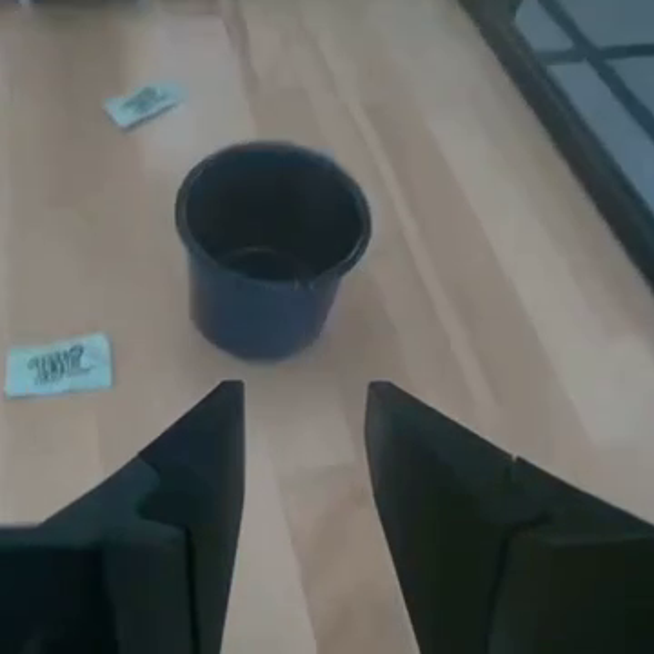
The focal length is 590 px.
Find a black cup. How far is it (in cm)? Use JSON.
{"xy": [275, 246], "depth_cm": 37.5}
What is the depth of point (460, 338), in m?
0.38
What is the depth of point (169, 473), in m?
0.07
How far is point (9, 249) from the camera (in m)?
0.39
